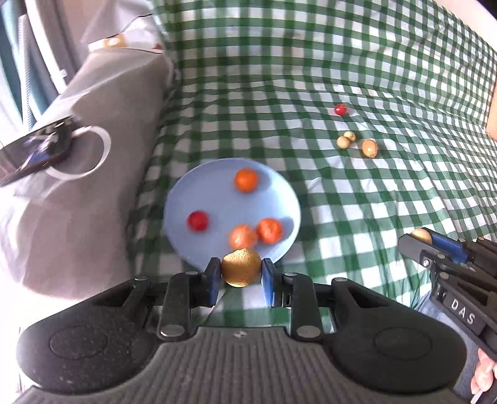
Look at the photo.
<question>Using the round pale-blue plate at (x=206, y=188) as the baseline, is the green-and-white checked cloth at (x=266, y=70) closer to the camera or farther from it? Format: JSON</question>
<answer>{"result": "farther"}</answer>
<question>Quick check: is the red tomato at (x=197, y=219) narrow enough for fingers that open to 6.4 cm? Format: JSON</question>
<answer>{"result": true}</answer>
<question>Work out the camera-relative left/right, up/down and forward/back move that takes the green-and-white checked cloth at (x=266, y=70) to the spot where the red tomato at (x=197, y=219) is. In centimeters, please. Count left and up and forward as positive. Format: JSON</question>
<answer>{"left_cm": 13.0, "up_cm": -39.9, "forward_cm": -24.3}</answer>
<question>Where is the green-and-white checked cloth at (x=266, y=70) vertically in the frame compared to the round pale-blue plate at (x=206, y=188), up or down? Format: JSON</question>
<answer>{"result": "up"}</answer>
